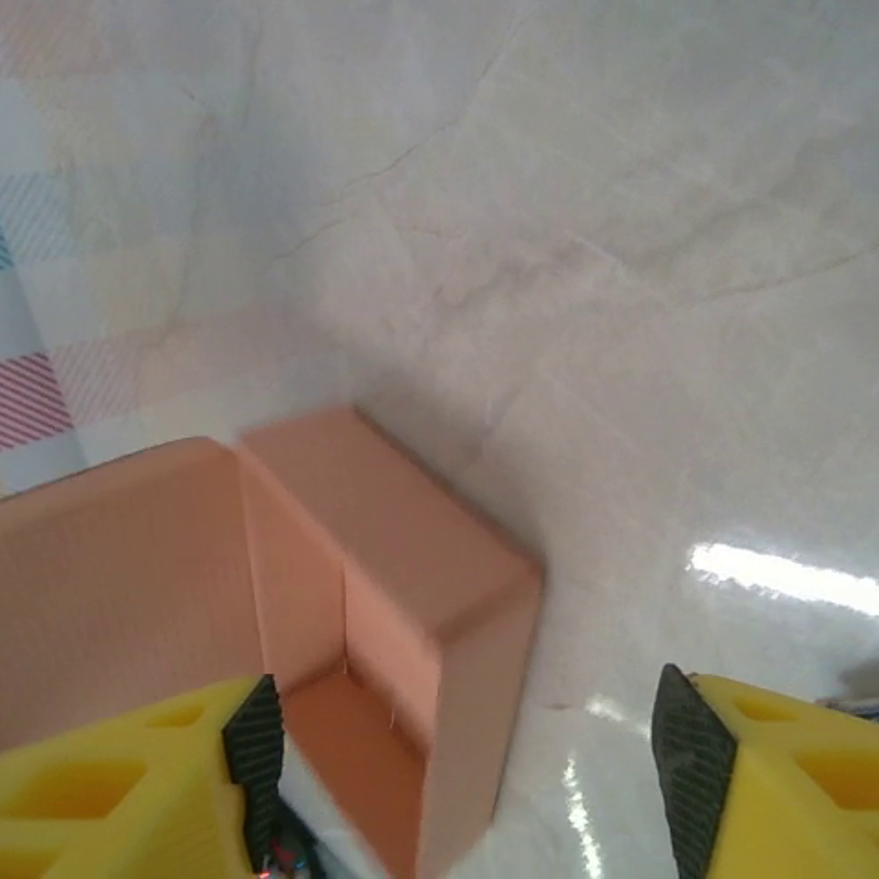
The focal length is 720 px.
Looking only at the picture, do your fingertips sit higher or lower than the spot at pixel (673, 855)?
The fingertips are higher in the picture.

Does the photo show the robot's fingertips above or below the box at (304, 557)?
The robot's fingertips appear below the box at (304, 557) in the photo.

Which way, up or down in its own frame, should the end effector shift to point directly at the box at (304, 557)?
Move the gripper down.

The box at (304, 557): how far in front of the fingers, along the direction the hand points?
Roughly 16.2 centimeters ahead of the tips.

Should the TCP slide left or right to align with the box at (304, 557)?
Left, no doubt.

